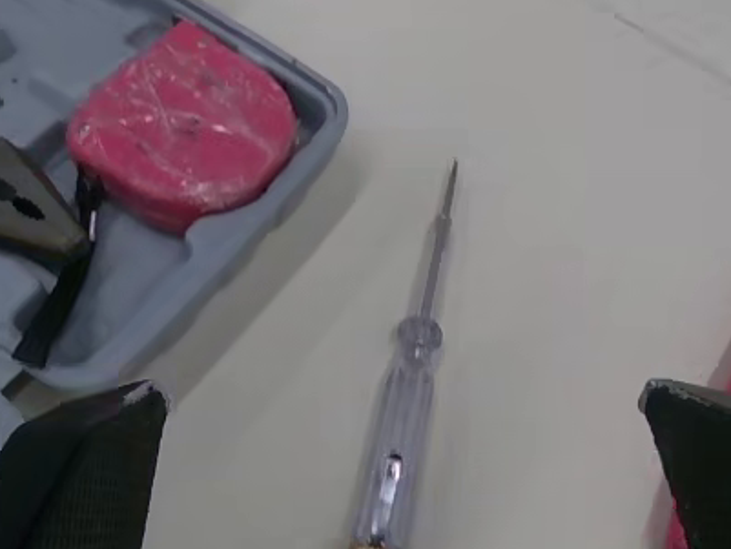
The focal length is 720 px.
**the depth at the spot at pixel 177,279? [cm]**
About 18.5 centimetres.

**At what distance from the camera does the spot at pixel 305,203 appear? [cm]**
Maybe 21.9 centimetres.

**Range to the spot at pixel 79,259? [cm]**
The camera is 18.9 centimetres from the spot at pixel 79,259.

**The spot at pixel 301,498 closer than 7.1 centimetres to the lens? Yes or no?**
No.

**Camera-to-spot at pixel 126,230 range? [cm]**
Somewhere near 19.9 centimetres.

